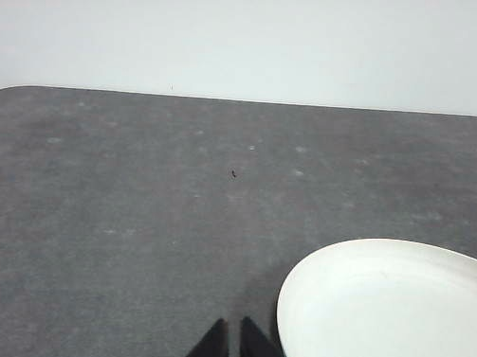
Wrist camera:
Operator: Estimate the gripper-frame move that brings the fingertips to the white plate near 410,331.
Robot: 120 millimetres right, then 101 millimetres down, then 150 millimetres forward
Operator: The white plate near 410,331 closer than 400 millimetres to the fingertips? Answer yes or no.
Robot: yes
